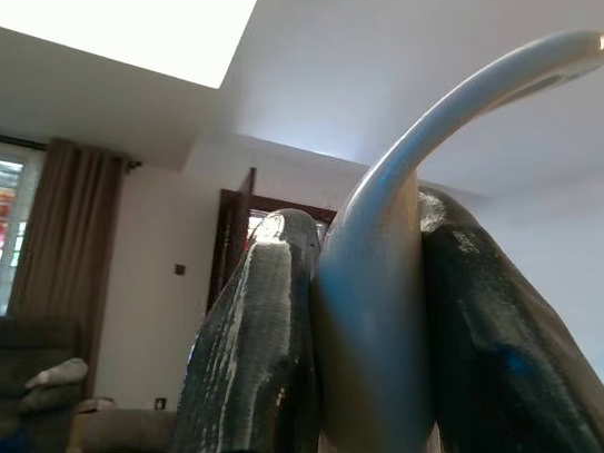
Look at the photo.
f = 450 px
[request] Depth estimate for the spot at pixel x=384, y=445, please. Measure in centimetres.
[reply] The spot at pixel x=384, y=445 sits about 7.1 centimetres away.
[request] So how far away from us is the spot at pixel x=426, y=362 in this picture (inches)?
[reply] The camera is 2.7 inches from the spot at pixel x=426, y=362.
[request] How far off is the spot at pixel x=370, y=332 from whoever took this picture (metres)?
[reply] 0.068 metres, roughly.
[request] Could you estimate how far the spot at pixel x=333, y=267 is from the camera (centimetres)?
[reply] That's 7.0 centimetres.
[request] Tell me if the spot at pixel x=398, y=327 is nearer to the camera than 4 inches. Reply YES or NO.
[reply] YES
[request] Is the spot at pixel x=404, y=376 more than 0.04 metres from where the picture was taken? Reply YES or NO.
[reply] YES
